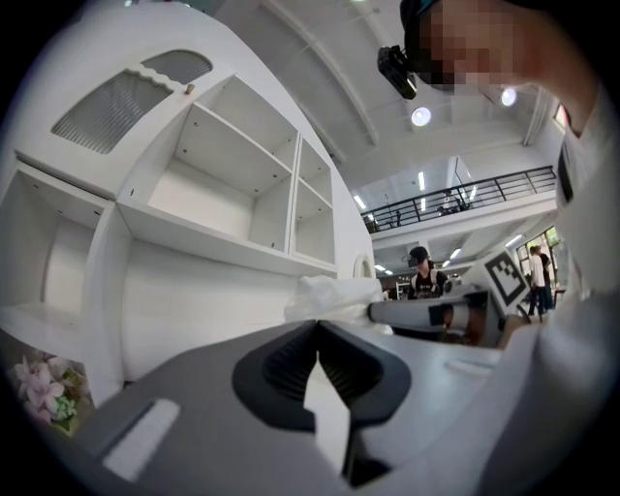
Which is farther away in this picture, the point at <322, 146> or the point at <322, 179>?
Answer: The point at <322, 146>.
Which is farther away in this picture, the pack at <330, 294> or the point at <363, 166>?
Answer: The point at <363, 166>.
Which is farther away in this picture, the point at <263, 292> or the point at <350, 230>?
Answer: The point at <350, 230>.
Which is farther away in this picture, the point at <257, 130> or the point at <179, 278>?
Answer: The point at <257, 130>.
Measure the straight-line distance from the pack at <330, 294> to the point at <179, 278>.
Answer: 470 millimetres.
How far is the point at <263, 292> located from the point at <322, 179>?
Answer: 693 millimetres.
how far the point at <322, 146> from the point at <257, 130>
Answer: 1136 millimetres.
